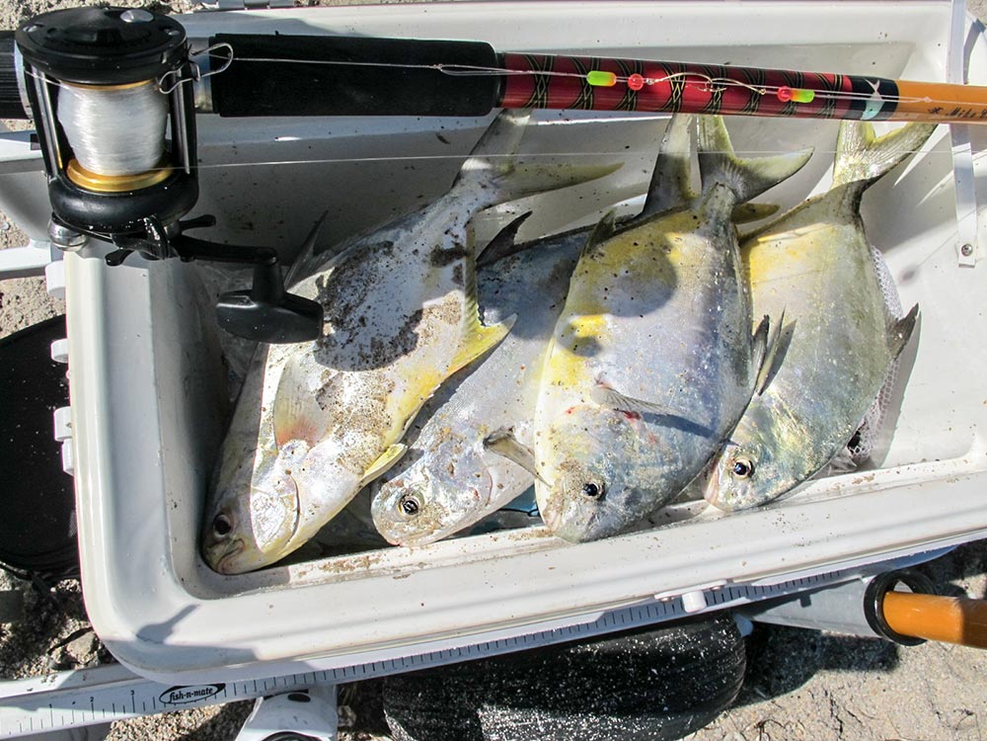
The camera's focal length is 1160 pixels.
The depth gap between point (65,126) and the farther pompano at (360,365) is 17 centimeters.
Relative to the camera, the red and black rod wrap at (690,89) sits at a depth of 65 centimeters.
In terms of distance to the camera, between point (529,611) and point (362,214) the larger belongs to point (362,214).
